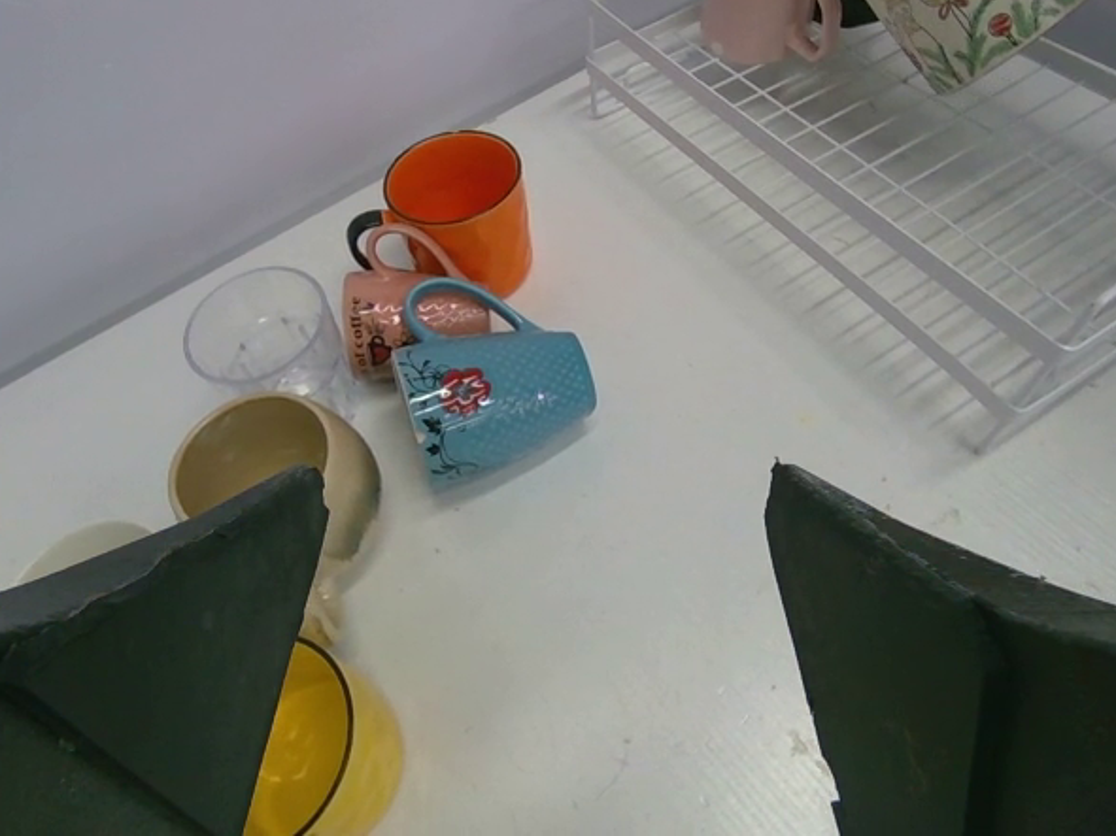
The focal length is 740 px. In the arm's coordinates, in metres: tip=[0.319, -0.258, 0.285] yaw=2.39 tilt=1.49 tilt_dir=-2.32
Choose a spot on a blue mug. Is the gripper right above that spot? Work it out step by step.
Blue mug: pixel (490, 397)
Spot straight below the gripper: (600, 733)
Offset right in the image ≈ -0.051 m
Offset up in the image ≈ 0.151 m
Image right, in the arm's axes = (cos(yaw), sin(yaw)) = (cos(2.39), sin(2.39)) = (-0.731, 0.683)
Image up, in the arm's axes = (-sin(yaw), cos(yaw)) = (-0.683, -0.731)
Move = offset right · image right + offset up · image up = -0.051 · (-0.731, 0.683) + 0.151 · (-0.683, -0.731) = (-0.066, -0.145) m
Goal = tip + move = (0.319, -0.258) + (-0.066, -0.145) = (0.253, -0.403) m
Distance to move = √((-0.066)² + (-0.145)²) = 0.159 m
Lined up (within 0.02 m)? 0.159 ≥ 0.02, so no
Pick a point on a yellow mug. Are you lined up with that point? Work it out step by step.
Yellow mug: pixel (350, 778)
Spot straight below the gripper: (600, 733)
Offset right in the image ≈ -0.097 m
Offset up in the image ≈ -0.031 m
Image right, in the arm's axes = (cos(yaw), sin(yaw)) = (cos(2.39), sin(2.39)) = (-0.731, 0.683)
Image up, in the arm's axes = (-sin(yaw), cos(yaw)) = (-0.683, -0.731)
Move = offset right · image right + offset up · image up = -0.097 · (-0.731, 0.683) + (-0.031) · (-0.683, -0.731) = (0.092, -0.044) m
Goal = tip + move = (0.319, -0.258) + (0.092, -0.044) = (0.411, -0.302) m
Distance to move = √(0.092² + (-0.044)²) = 0.102 m
Lined up (within 0.02 m)? 0.102 ≥ 0.02, so no
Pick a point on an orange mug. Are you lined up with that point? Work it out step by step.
Orange mug: pixel (456, 185)
Spot straight below the gripper: (600, 733)
Offset right in the image ≈ -0.088 m
Offset up in the image ≈ 0.340 m
Image right, in the arm's axes = (cos(yaw), sin(yaw)) = (cos(2.39), sin(2.39)) = (-0.731, 0.683)
Image up, in the arm's axes = (-sin(yaw), cos(yaw)) = (-0.683, -0.731)
Move = offset right · image right + offset up · image up = -0.088 · (-0.731, 0.683) + 0.340 · (-0.683, -0.731) = (-0.168, -0.309) m
Goal = tip + move = (0.319, -0.258) + (-0.168, -0.309) = (0.151, -0.567) m
Distance to move = √((-0.168)² + (-0.309)²) = 0.352 m
Lined up (within 0.02 m)? 0.352 ≥ 0.02, so no
